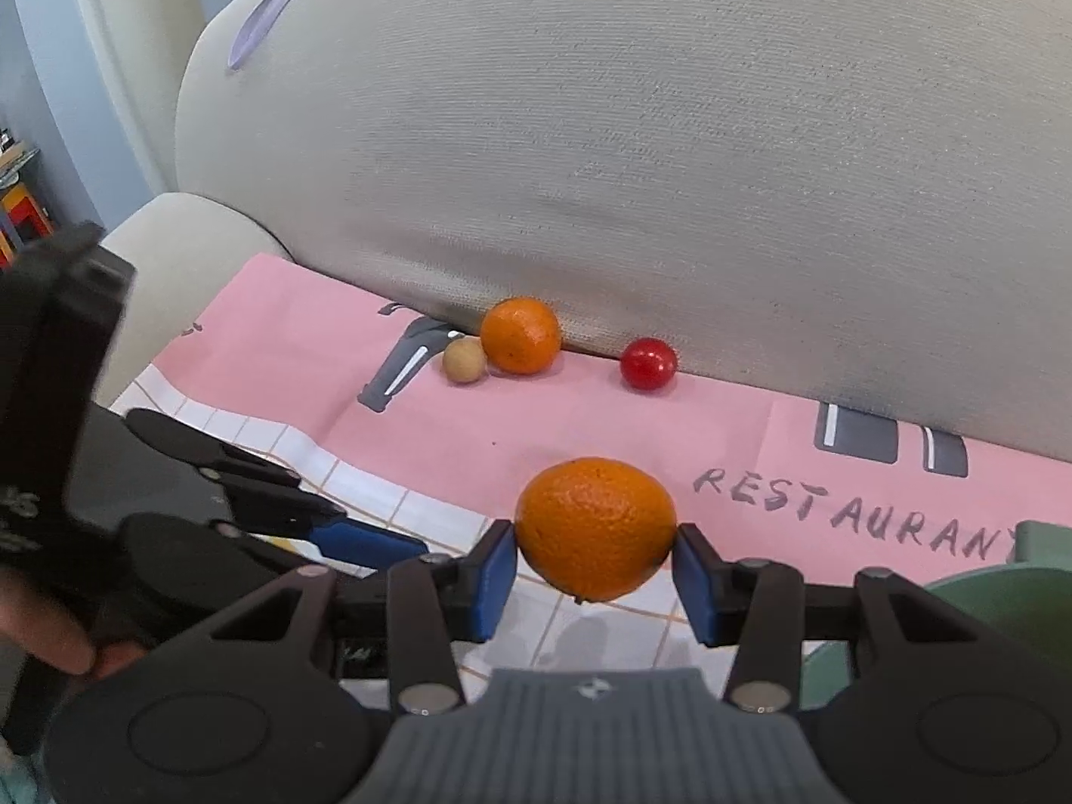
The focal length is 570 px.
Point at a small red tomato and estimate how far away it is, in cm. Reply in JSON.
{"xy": [648, 361], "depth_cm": 30.2}
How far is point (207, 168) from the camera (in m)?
0.43
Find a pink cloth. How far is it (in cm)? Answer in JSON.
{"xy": [287, 344], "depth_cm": 35.5}
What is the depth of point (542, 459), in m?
0.28
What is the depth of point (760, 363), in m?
0.30
